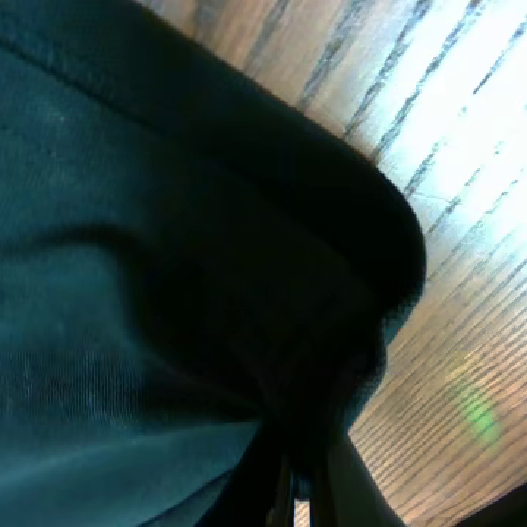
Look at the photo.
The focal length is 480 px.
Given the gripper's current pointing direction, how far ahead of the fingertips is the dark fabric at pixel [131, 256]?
About 3.0 cm.
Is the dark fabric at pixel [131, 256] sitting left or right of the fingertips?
Left for the dark fabric at pixel [131, 256].
